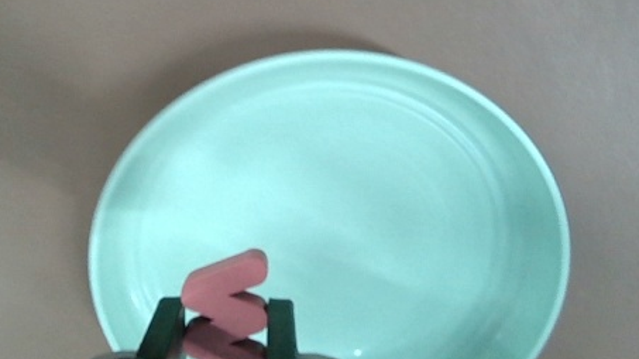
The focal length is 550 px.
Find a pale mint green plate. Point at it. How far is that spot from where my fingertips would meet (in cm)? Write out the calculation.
Where the fingertips would meet: at (228, 332), depth ≈ 16.4 cm
Pale mint green plate: at (404, 209), depth ≈ 23.8 cm
Ahead = object depth - fingertip depth = 23.8 - 16.4 = 7.4 cm
Right of the fingertips ≈ 7.2 cm
Down from the fingertips ≈ -2.7 cm
Distance = √(ahead² + right² + down²) = √(7.4² + 7.2² + (-2.7)²) = 10.7 cm
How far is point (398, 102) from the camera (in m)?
0.216
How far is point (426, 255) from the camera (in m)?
0.246
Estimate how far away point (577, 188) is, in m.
0.239
